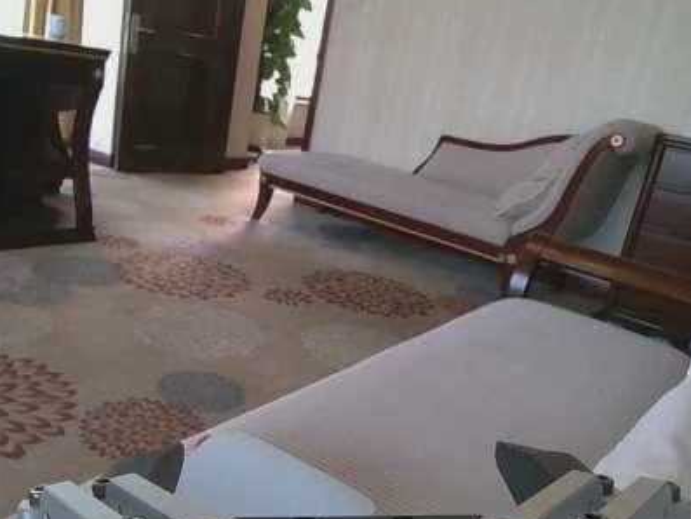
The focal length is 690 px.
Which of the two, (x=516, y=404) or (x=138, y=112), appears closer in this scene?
(x=516, y=404)

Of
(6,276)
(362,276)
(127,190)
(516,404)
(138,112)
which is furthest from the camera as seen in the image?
(138,112)

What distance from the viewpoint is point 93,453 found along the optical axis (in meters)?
1.455

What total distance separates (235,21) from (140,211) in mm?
1749

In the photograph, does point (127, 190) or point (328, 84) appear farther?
point (328, 84)

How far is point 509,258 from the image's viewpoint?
2970 millimetres

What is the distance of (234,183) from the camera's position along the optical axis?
4.571m

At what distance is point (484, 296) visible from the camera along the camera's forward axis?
10.266 feet

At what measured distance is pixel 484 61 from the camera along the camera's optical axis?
3.742 m

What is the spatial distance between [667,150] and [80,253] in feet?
7.937

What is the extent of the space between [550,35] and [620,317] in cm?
145.4

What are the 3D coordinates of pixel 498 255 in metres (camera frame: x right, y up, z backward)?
(0.665, 0.016, -3.052)

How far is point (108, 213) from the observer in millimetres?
3349

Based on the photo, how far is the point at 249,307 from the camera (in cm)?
249.4

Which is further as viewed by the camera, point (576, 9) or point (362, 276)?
point (576, 9)

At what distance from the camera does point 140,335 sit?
2.087 metres

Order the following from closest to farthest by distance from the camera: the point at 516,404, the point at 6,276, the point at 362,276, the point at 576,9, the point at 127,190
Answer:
the point at 516,404, the point at 6,276, the point at 362,276, the point at 576,9, the point at 127,190

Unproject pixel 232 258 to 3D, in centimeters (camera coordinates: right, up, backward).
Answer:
(-49.9, 0.2, -301.1)

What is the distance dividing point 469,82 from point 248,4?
5.835 feet

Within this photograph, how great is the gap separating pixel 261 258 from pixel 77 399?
150.2cm

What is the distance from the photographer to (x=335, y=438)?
873mm

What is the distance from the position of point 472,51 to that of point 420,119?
0.452 m

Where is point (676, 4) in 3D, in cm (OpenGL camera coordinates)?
(148.6, 114.6, -324.4)
